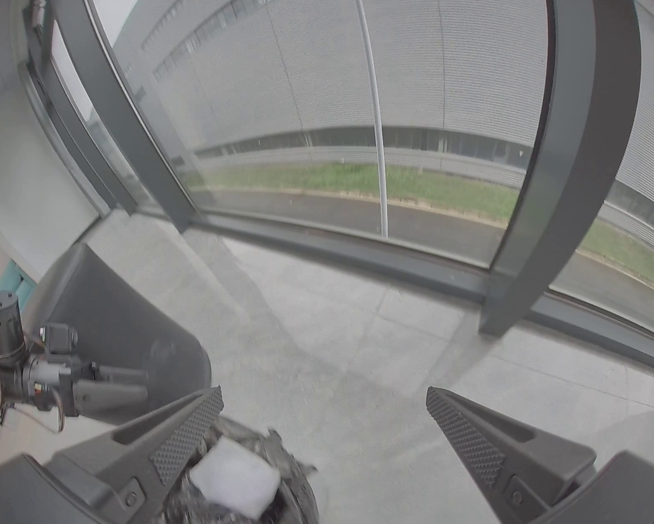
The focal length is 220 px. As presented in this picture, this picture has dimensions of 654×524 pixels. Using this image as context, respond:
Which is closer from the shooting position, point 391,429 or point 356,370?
point 391,429

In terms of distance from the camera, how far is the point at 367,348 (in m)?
0.50

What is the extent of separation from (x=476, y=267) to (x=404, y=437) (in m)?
0.46

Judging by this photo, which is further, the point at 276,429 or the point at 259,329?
the point at 259,329

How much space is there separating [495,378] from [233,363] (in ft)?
2.18

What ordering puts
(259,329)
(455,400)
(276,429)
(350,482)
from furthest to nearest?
(259,329) → (276,429) → (350,482) → (455,400)

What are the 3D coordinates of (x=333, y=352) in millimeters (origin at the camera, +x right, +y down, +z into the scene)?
(17, 224, 513)

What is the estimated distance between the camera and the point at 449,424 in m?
0.07

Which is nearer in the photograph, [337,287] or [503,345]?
[503,345]

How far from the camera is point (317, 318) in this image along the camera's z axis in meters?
0.59

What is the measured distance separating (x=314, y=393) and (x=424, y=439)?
0.26m

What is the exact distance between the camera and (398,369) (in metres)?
0.45

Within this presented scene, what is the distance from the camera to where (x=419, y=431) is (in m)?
0.35

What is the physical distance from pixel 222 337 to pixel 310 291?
12.15 inches

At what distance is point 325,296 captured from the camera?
2.086 feet

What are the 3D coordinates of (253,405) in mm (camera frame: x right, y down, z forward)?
(-178, 347, 447)

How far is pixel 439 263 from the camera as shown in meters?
0.58

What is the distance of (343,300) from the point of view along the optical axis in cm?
61.4

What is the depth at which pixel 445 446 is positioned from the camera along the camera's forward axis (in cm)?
31.6

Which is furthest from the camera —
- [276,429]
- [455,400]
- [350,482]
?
[276,429]

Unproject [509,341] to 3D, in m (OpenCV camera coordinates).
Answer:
(0.457, 0.185, 0.424)

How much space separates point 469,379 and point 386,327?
0.784 feet

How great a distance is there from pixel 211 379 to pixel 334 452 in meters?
0.38
